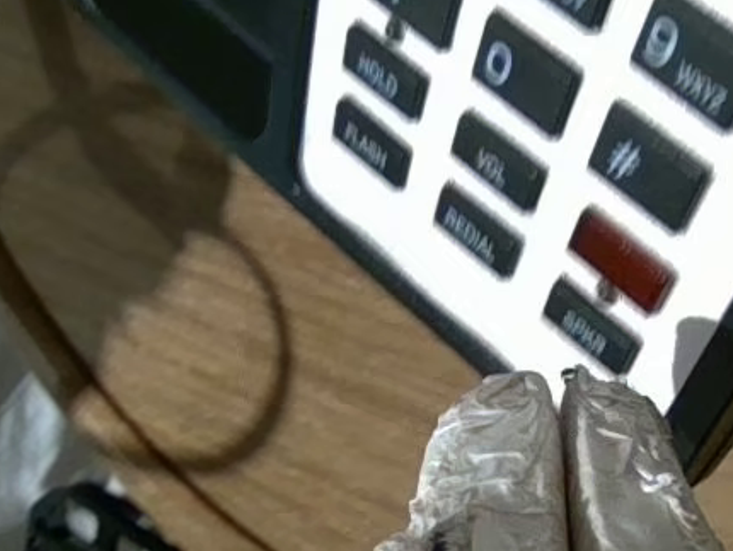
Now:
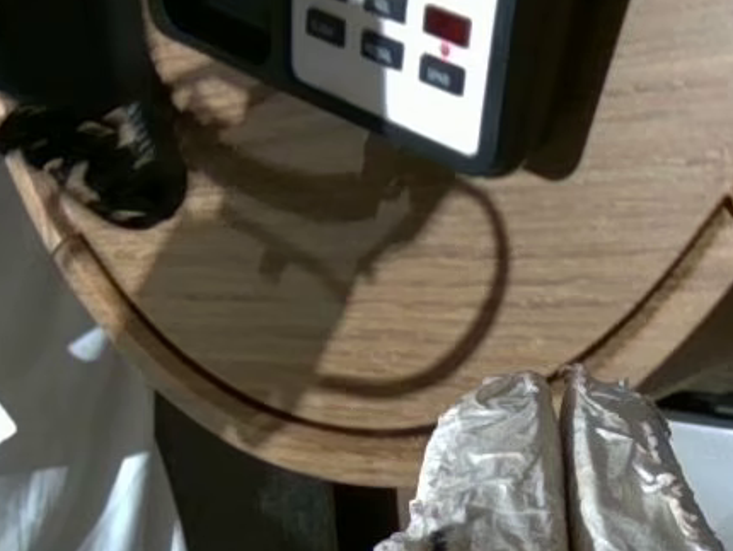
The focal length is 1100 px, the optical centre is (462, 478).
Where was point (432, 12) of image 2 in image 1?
[595, 225]
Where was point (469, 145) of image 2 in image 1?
hidden
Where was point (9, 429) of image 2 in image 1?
out of view
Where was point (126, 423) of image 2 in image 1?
hidden
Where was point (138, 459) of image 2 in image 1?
hidden
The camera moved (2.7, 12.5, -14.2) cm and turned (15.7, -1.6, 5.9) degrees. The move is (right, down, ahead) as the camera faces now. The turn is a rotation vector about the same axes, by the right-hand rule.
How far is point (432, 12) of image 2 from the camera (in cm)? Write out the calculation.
Same point in image 1: (595, 225)
Lens distortion: small
Without the rotation = (595, 225) rotated by (-15.7, 1.6, -5.9) degrees = (612, 516)
Parallax in y = 516 − 12 = 504 px
Pixels from centre = 516 − 478 = 38 px
Depth = (focal length × move down − pixels from centre × move ahead) / parallax = (1100 × 12.5 − 38 × (-14.2)) / 504 = (13750 − (-539.6)) / 504 = 14289.6 / 504 = 28.4 cm
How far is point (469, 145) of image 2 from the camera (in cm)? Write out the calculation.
Same point in image 1: hidden, so can't triangulate
Depth ≈ 29.3 cm
